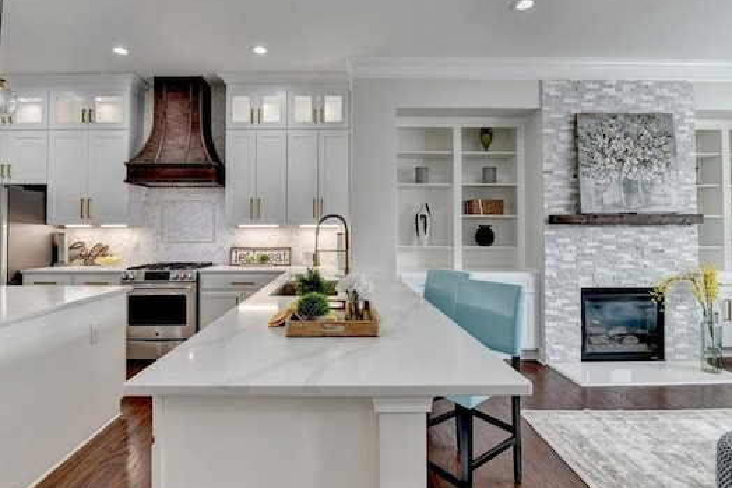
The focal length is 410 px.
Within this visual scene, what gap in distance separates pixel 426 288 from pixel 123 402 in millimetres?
2443

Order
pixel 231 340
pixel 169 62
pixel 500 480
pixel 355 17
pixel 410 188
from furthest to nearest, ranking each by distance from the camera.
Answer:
pixel 410 188 > pixel 169 62 > pixel 355 17 > pixel 500 480 > pixel 231 340

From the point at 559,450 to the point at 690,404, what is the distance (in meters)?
1.48

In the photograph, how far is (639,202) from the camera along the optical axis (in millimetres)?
4014

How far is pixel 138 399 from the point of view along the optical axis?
10.4ft

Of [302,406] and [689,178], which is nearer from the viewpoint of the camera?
[302,406]

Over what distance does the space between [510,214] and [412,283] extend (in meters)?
1.43

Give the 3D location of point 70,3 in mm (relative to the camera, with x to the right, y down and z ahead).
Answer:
(-2134, -1735, 2848)

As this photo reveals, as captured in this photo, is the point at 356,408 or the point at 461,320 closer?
the point at 356,408

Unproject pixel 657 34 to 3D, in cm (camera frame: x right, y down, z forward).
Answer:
(246, -177, 345)

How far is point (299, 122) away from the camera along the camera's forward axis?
4.34m

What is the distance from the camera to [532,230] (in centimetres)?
429

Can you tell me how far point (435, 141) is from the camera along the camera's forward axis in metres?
4.71

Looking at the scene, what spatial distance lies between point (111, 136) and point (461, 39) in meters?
3.67

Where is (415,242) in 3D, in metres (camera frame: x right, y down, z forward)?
(0.56, -0.02, 4.64)

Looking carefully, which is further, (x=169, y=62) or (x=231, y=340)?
(x=169, y=62)

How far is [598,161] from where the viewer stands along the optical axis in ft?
13.0

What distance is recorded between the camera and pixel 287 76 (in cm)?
428

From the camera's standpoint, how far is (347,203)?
14.4 feet

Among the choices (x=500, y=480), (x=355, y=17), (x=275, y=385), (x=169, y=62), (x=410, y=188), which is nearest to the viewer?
(x=275, y=385)

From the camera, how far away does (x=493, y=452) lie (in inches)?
77.1

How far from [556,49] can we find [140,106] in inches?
172

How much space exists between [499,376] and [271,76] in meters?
4.09
